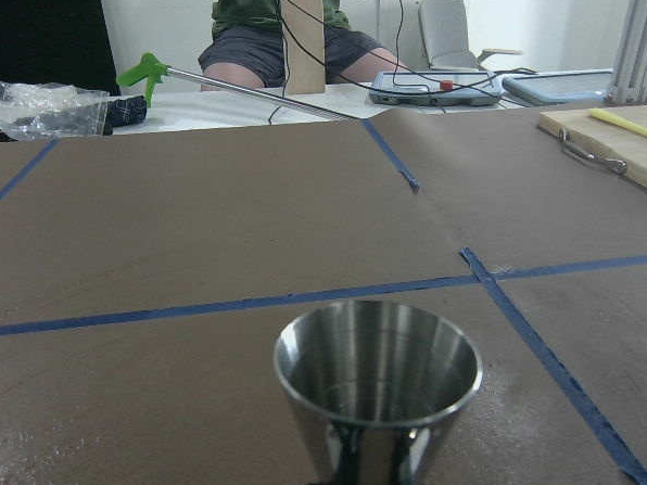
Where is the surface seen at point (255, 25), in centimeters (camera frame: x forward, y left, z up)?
(154.1, 20.7, 66.2)

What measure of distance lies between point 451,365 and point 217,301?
209 millimetres

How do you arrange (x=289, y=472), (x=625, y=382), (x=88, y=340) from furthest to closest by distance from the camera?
(x=88, y=340), (x=625, y=382), (x=289, y=472)

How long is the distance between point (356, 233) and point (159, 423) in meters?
0.217

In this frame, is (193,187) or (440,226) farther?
(193,187)

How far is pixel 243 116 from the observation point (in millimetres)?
1090

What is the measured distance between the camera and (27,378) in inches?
10.98

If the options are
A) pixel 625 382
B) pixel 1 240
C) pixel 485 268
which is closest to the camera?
pixel 625 382

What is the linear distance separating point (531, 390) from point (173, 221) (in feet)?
1.025

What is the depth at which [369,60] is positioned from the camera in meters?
1.539

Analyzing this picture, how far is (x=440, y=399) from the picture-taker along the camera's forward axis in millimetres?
159

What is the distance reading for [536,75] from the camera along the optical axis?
1232 millimetres

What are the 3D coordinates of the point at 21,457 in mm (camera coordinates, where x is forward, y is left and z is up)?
(234, 140, -99)

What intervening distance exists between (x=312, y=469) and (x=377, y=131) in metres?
0.491

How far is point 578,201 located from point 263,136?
0.372 metres

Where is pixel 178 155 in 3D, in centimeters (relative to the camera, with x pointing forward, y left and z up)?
(58.8, 16.8, 10.1)

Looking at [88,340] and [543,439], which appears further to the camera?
[88,340]

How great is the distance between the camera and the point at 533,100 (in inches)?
42.94

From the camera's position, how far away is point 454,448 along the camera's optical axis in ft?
0.756

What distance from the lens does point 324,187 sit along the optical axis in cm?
49.5

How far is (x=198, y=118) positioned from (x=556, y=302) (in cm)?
91.7

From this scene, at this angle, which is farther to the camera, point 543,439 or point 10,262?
point 10,262

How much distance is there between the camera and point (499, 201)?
45.6cm
